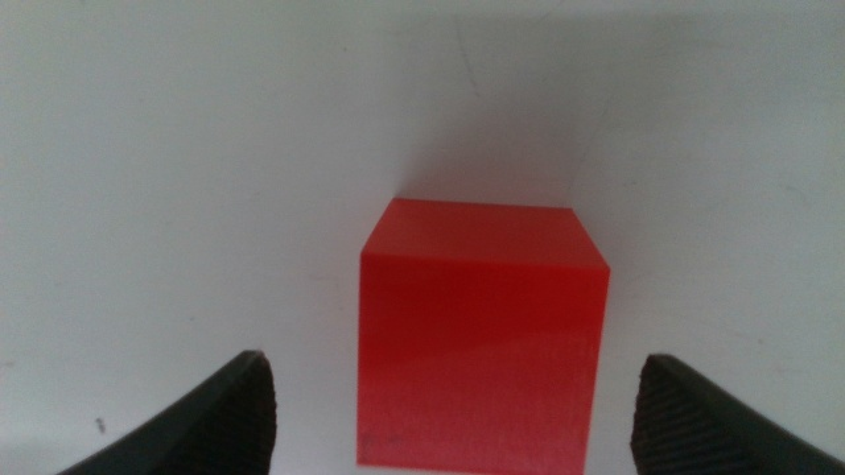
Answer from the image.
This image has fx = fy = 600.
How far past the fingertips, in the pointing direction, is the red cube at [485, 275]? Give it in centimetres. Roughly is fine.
~1 centimetre
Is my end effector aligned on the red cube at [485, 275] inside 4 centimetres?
yes
